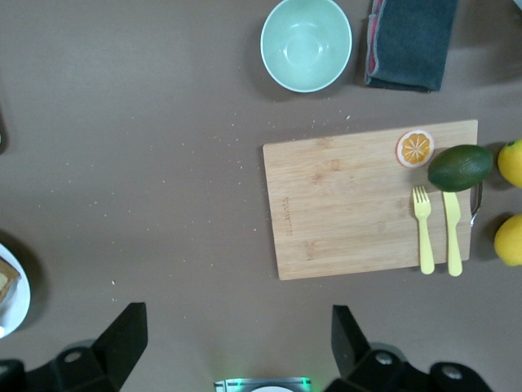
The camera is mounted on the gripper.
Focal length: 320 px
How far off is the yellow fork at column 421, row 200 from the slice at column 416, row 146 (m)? 0.087
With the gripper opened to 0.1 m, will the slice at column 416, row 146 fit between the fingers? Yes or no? yes
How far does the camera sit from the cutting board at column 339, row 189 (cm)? 50.7
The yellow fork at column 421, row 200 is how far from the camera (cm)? 50.0
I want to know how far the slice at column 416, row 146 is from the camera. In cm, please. 48.1
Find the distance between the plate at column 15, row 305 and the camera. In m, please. 0.574
